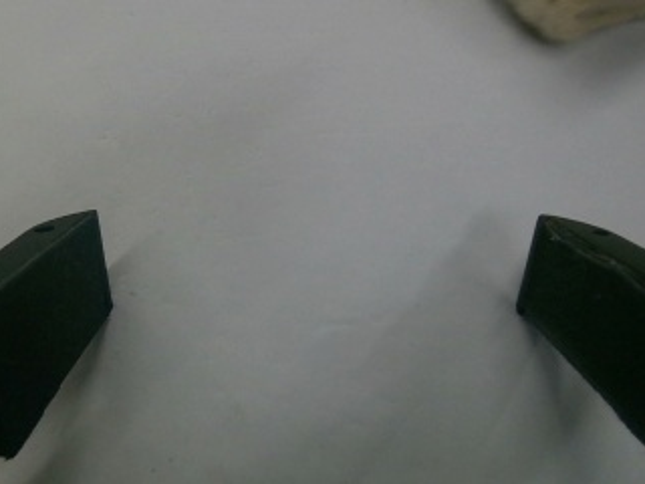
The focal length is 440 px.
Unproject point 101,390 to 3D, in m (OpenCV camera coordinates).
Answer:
(-0.045, 0.030, 0.086)

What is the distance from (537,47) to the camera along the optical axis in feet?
0.456

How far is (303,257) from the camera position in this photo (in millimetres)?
102

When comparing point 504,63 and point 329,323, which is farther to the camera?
point 504,63

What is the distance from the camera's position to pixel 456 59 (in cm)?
13.4

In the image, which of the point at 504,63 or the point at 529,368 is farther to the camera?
the point at 504,63

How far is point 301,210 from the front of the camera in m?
0.107

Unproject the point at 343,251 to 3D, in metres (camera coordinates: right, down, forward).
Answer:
(0.005, 0.002, 0.104)

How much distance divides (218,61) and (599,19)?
0.117 meters

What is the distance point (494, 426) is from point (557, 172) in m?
0.068

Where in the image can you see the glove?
(587, 15)

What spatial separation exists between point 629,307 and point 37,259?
88 mm

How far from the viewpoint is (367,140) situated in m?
0.118

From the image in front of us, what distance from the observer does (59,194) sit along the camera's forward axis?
0.103 metres

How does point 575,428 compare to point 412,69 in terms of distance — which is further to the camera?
point 412,69

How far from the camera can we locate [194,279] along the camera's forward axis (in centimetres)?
9.7

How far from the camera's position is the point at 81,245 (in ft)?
0.245

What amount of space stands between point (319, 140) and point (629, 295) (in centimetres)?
7.6
